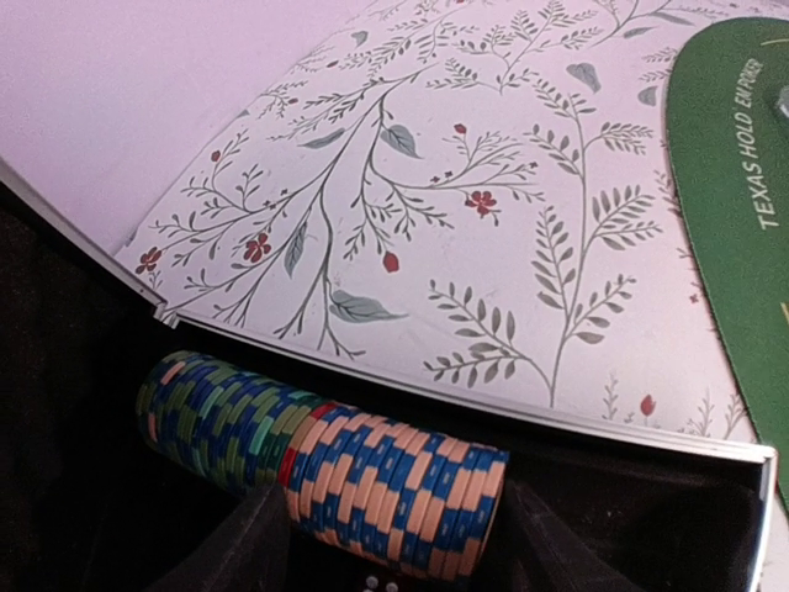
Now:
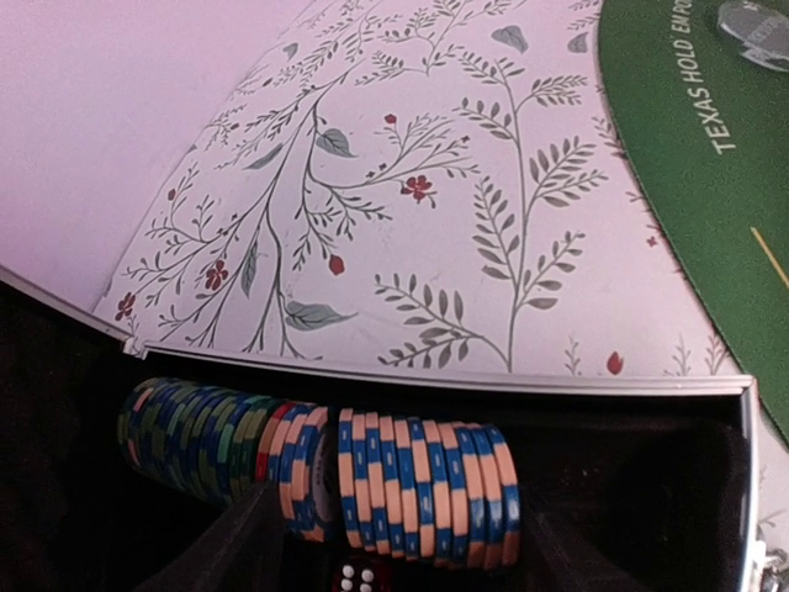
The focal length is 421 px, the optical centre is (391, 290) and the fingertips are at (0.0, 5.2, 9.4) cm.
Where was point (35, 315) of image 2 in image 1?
[66, 261]
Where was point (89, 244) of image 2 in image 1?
[119, 189]
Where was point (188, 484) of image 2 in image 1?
[211, 470]
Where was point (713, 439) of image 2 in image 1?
[732, 499]
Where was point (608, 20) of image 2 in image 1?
[677, 79]
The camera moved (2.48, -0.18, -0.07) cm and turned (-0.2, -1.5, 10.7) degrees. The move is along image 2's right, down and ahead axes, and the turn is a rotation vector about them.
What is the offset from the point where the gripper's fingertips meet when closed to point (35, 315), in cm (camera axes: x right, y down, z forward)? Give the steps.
Match in image 1: (66, 261)
Lens distortion: too large to triangulate
Depth ~ 10.7 cm
Right of the camera ~ -12.0 cm
Down from the camera ~ 0.8 cm
Offset = (right, down, depth) - fingertips = (-12.0, 0.8, 10.7) - (0.0, 5.2, 9.4) = (-12.0, -4.4, 1.3) cm
Between the fingers? no
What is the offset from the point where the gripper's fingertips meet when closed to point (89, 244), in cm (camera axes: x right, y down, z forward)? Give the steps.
Match in image 1: (119, 189)
Lens distortion: too large to triangulate
Depth ~ 21.9 cm
Right of the camera ~ -19.1 cm
Down from the camera ~ -2.9 cm
Offset = (right, down, depth) - fingertips = (-19.1, -2.9, 21.9) - (0.0, 5.2, 9.4) = (-19.1, -8.1, 12.5) cm
Between the fingers? no
